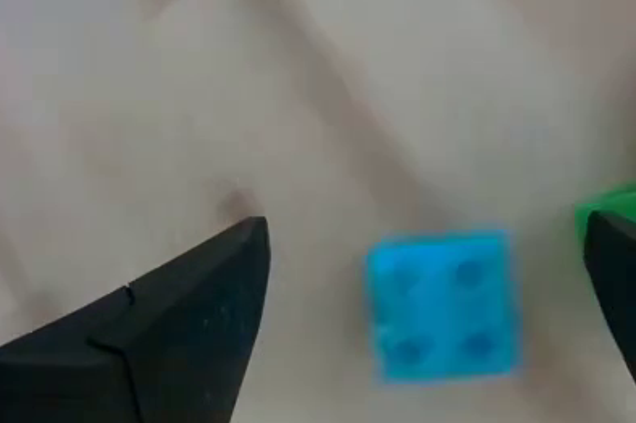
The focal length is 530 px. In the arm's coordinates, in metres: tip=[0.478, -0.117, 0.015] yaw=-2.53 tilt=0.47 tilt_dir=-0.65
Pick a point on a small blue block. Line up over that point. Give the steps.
Small blue block: pixel (444, 304)
Going straight down, the gripper lands at: (442, 243)
Error right in the picture: about 0.001 m
Error up in the picture: about -0.013 m
Picture right, in the arm's axes = (cos(yaw), sin(yaw)) = (cos(-2.53), sin(-2.53)) = (-0.819, -0.574)
Picture up, in the arm's axes = (-sin(yaw), cos(yaw)) = (0.574, -0.819)
Move = error right * picture right + error up * picture up = 0.001 * (-0.819, -0.574) + (-0.013) * (0.574, -0.819) = (-0.008, 0.010) m
New position = tip + move = (0.478, -0.117) + (-0.008, 0.010) = (0.470, -0.107) m
Length of the move = sqrt((-0.008)^2 + 0.010^2) = 0.013 m
Already lined up (within 0.02 m)? 0.013 < 0.02, so yes
